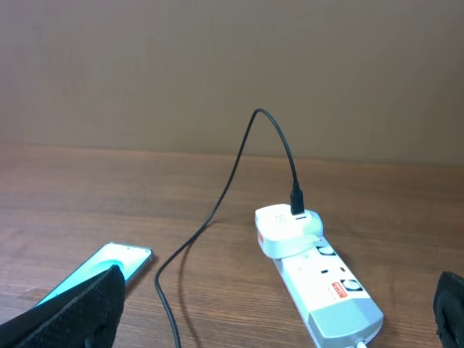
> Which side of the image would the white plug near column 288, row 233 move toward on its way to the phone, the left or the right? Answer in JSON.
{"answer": "left"}
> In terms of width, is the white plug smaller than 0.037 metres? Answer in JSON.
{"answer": false}
